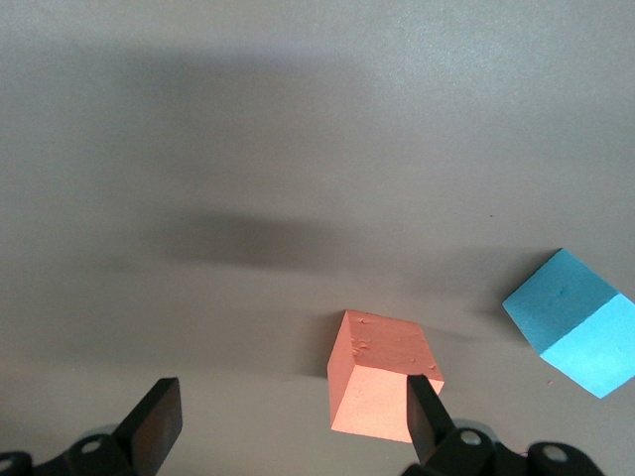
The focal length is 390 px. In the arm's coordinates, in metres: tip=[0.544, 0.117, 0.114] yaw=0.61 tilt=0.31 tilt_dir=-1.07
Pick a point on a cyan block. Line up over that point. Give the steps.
Cyan block: at (573, 317)
Spot straight below the gripper: (308, 254)
Offset right in the image: about 0.164 m
Offset up in the image: about -0.018 m
Image right, in the arm's axes = (cos(yaw), sin(yaw)) = (cos(0.61), sin(0.61)) = (0.820, 0.573)
Image up, in the arm's axes = (-sin(yaw), cos(yaw)) = (-0.573, 0.820)
Move = offset right * image right + offset up * image up = 0.164 * (0.820, 0.573) + (-0.018) * (-0.573, 0.820) = (0.145, 0.079) m
New position = tip + move = (0.544, 0.117) + (0.145, 0.079) = (0.689, 0.196) m
Length of the move = sqrt(0.145^2 + 0.079^2) = 0.165 m
Lined up to begin with (within 0.02 m)? 0.165 >= 0.02, so no
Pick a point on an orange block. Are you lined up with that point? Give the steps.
Orange block: at (378, 349)
Spot straight below the gripper: (308, 254)
Offset right in the image: about 0.048 m
Offset up in the image: about -0.052 m
Image right, in the arm's axes = (cos(yaw), sin(yaw)) = (cos(0.61), sin(0.61)) = (0.820, 0.573)
Image up, in the arm's axes = (-sin(yaw), cos(yaw)) = (-0.573, 0.820)
Move = offset right * image right + offset up * image up = 0.048 * (0.820, 0.573) + (-0.052) * (-0.573, 0.820) = (0.069, -0.015) m
New position = tip + move = (0.544, 0.117) + (0.069, -0.015) = (0.613, 0.102) m
Length of the move = sqrt(0.069^2 + (-0.015)^2) = 0.071 m
Lined up (within 0.02 m)? 0.071 >= 0.02, so no
